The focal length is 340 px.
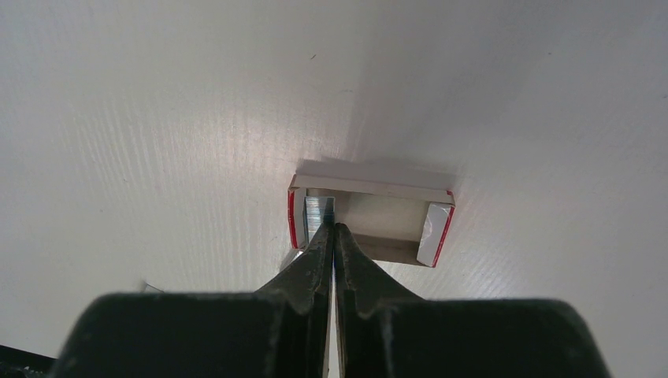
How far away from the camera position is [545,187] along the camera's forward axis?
133 mm

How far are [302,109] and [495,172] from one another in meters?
0.08

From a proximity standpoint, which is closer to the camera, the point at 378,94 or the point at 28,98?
the point at 378,94

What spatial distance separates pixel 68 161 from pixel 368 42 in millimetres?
158

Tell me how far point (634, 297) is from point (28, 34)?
0.935 ft

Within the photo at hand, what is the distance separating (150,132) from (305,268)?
0.10 m

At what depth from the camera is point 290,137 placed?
13.8 cm

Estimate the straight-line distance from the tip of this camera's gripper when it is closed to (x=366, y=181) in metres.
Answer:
0.03

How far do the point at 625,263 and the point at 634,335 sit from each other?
0.06 meters

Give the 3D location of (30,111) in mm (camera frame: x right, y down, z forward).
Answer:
(-139, -35, 152)

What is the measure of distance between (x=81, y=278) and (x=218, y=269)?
0.364ft

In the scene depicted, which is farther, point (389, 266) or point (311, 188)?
point (389, 266)

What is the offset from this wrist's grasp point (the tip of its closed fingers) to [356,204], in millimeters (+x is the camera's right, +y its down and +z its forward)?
(11, -10, 3)

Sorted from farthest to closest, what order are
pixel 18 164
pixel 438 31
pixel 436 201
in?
pixel 18 164, pixel 436 201, pixel 438 31

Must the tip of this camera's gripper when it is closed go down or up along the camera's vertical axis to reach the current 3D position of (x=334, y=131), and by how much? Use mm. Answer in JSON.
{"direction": "up", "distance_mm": 40}

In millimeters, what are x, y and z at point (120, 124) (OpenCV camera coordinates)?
(-96, -28, 148)

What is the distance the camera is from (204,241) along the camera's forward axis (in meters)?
0.19

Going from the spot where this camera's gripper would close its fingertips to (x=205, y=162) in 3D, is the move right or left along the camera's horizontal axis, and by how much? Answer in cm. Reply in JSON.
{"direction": "left", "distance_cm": 5.7}

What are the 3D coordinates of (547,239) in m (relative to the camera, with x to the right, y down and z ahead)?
(0.093, 0.022, 0.148)

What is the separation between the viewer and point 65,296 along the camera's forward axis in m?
0.25

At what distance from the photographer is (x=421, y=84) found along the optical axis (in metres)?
0.12

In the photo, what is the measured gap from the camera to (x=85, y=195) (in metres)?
0.18

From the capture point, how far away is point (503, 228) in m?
0.15

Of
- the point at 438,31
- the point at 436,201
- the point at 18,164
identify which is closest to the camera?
the point at 438,31

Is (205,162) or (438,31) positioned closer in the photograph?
(438,31)

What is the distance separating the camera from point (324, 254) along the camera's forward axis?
10.3 centimetres

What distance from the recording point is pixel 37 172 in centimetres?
17.5
